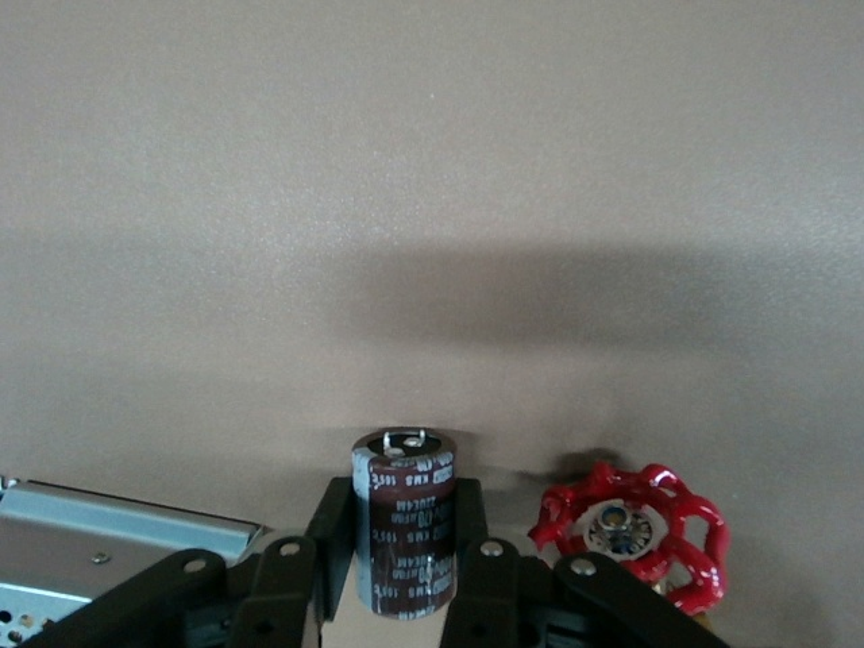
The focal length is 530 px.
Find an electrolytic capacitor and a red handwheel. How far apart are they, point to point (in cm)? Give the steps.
Electrolytic capacitor: pixel (405, 519), depth ≈ 14.0 cm
Red handwheel: pixel (627, 532), depth ≈ 13.4 cm
Offset across the image ≈ 5.7 cm
Depth offset = 14.0 - 13.4 = 0.6 cm
Straight-line distance = √(offset across the image² + depth offset²) = √(5.7² + 0.6²) = 5.7 cm
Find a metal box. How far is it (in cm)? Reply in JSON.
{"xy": [110, 542], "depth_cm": 15.9}
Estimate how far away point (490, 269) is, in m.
0.158
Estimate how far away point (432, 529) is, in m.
0.143
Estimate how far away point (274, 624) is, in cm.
8.6
